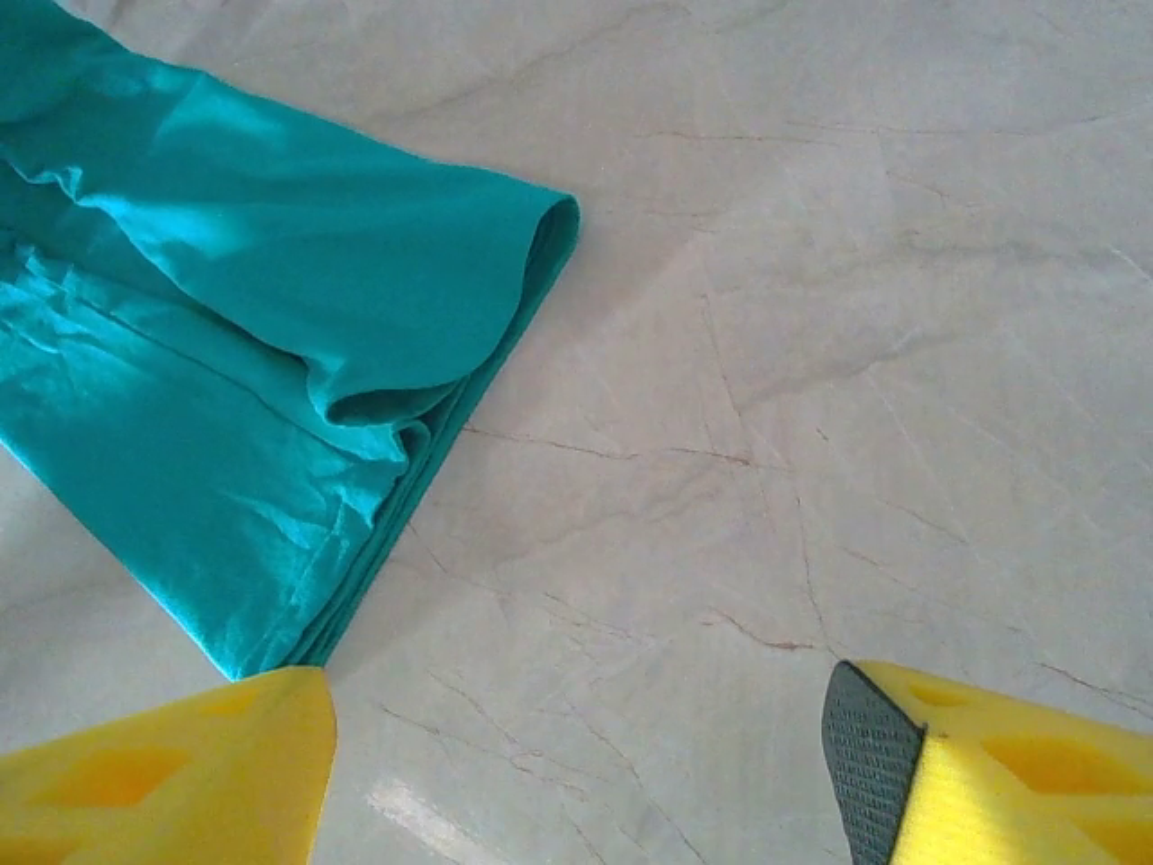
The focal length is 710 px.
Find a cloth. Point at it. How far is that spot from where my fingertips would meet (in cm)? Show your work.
Where the fingertips would meet: at (579, 702), depth ≈ 9.3 cm
Cloth: at (262, 305), depth ≈ 28.4 cm
Ahead = object depth − fingertip depth = 28.4 − 9.3 = 19.1 cm
Right of the fingertips ≈ -12.5 cm
Down from the fingertips ≈ -8.7 cm
Distance = √(ahead² + right² + down²) = √(19.1² + (-12.5)² + (-8.7)²) = 24.4 cm
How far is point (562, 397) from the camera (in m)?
0.241
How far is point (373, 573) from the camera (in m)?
0.248
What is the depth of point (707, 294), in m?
0.231
